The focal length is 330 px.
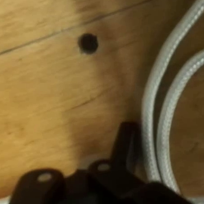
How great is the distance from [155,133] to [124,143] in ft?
0.085

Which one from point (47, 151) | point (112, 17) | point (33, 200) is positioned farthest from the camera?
point (47, 151)

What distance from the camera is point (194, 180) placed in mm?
162

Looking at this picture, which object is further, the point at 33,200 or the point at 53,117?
the point at 53,117

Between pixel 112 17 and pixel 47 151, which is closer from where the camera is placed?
pixel 112 17

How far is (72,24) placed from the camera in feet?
0.492

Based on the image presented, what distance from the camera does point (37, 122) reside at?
0.167 meters

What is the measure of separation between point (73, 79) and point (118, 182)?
6.4 cm

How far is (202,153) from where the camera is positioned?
0.517ft

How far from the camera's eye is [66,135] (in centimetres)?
16.6

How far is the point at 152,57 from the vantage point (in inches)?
5.84

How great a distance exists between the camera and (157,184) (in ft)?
0.320

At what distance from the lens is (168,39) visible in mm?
141

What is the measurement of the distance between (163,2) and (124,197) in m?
0.086

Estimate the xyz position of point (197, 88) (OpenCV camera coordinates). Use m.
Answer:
(0.045, -0.006, 0.149)

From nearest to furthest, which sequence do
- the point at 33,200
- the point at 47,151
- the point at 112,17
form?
the point at 33,200 < the point at 112,17 < the point at 47,151

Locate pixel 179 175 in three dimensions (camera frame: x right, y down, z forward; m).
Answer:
(0.039, 0.037, 0.163)

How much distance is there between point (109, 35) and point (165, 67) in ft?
0.095

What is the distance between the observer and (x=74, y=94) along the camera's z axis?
160 millimetres

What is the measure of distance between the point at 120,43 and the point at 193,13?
0.035 m

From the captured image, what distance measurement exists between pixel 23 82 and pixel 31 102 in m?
0.010

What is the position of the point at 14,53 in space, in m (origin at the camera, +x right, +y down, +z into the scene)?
(-0.039, -0.022, 0.158)

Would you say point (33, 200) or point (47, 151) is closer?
point (33, 200)
